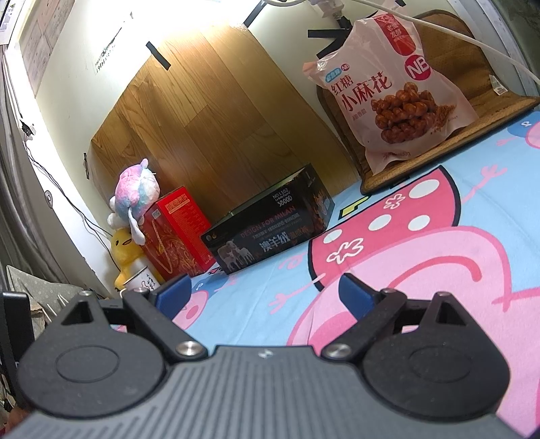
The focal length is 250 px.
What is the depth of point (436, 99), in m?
0.269
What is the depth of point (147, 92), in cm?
53.8
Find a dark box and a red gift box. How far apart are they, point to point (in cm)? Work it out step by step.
Dark box: at (291, 212), depth ~ 33.4 cm
Red gift box: at (173, 226), depth ~ 52.3 cm
Difference across the image ~ 23.5 cm
Depth difference = 52.3 - 33.4 = 18.9 cm
Total distance = sqrt(difference across the image**2 + depth difference**2) = sqrt(23.5**2 + 18.9**2) = 30.2 cm
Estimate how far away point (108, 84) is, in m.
0.567
